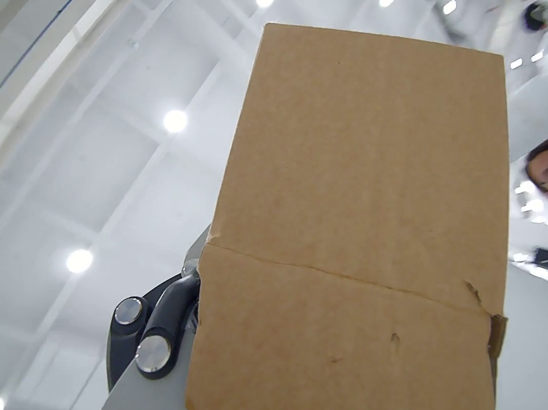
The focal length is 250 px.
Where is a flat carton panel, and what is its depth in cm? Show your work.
Position in the image: (364, 230)
Endpoints: (209, 232), (506, 264)
Size in the image = sqrt((506 - 209)**2 + (264 - 232)**2) = 299 px
Actual size ~ 6.6 cm
Depth = focal length * actual size / size in the image = 250 * 6.6 / 299 = 5.5 cm
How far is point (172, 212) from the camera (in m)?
3.706
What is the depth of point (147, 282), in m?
3.818
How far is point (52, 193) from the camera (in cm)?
322.5
